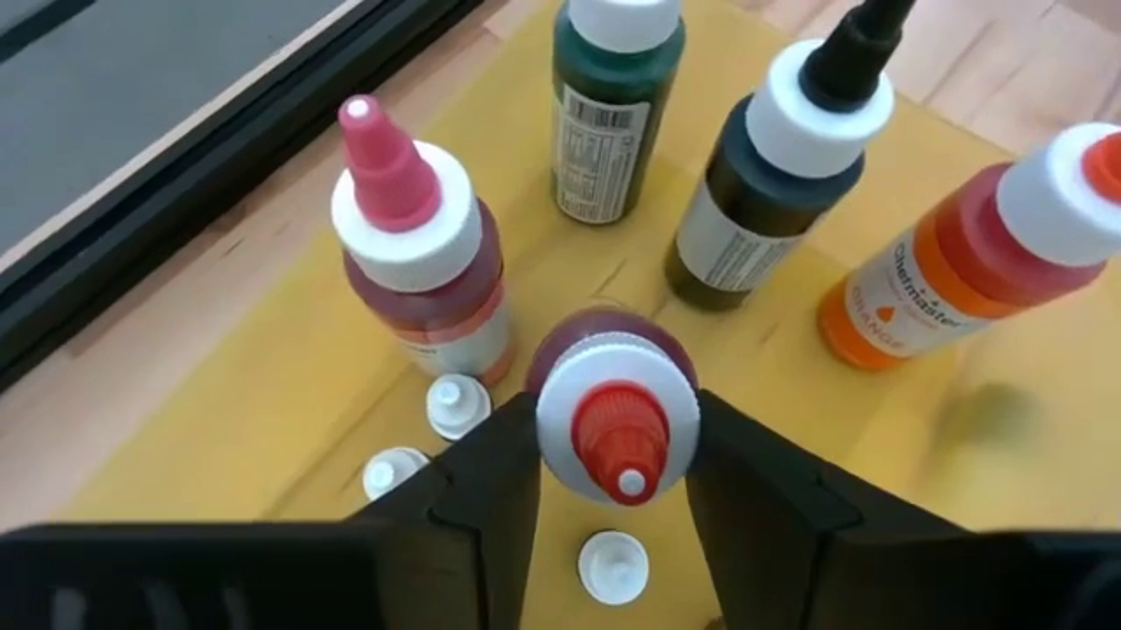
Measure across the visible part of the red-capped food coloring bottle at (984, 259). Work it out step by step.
Real size ≈ 3.3 cm
Endpoints: (952, 192), (1011, 314)
Size in the image = √((1011 - 952)² + (314 - 192)²) = 136 px
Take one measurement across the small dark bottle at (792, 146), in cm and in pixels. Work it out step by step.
Real size ≈ 3.4 cm
Endpoints: (729, 115), (857, 179)
Size in the image = √((857 - 729)² + (179 - 115)²) = 143 px
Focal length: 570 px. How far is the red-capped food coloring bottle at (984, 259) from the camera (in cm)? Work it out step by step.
Distance = focal length × real size / size in the image = 570 × 3.3 / 136 = 13.8 cm
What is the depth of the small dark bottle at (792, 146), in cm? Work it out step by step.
Distance = focal length × real size / size in the image = 570 × 3.4 / 143 = 13.6 cm
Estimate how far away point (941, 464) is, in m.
0.185
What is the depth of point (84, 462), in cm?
18.0
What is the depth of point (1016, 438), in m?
0.188
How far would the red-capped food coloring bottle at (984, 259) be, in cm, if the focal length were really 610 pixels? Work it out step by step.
Distance = focal length × real size / size in the image = 610 × 3.3 / 136 = 14.8 cm
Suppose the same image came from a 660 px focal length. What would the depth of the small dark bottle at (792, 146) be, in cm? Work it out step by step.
Distance = focal length × real size / size in the image = 660 × 3.4 / 143 = 15.7 cm
